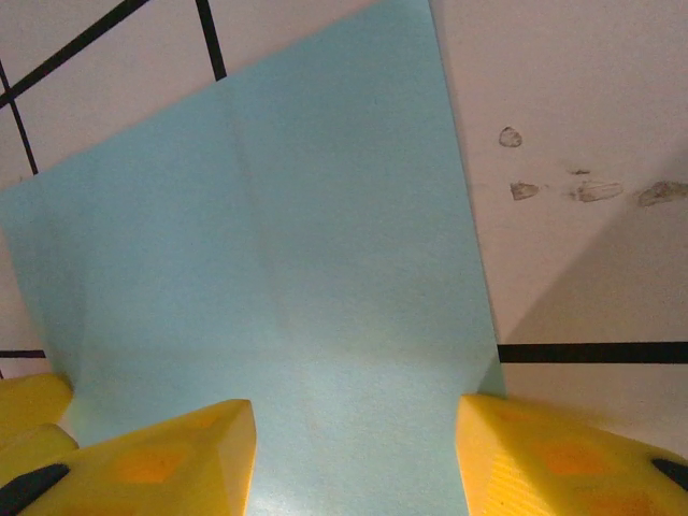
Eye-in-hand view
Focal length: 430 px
1. How far away does the spot at (215,282) sit from the point where this was shot in inches? Roughly is fine.
5
2. How far away does the spot at (129,360) sit from the point where this was shot in inches? Roughly is fine.
6
3. How far away does the spot at (372,229) sit from the point where this was shot in inches? Roughly is fine.
4
4. How far away does the spot at (477,79) sit from the point where this was shot in inches? Roughly is fine.
3
5. How far away does the spot at (352,255) sit from the point where this was shot in inches? Roughly is fine.
4
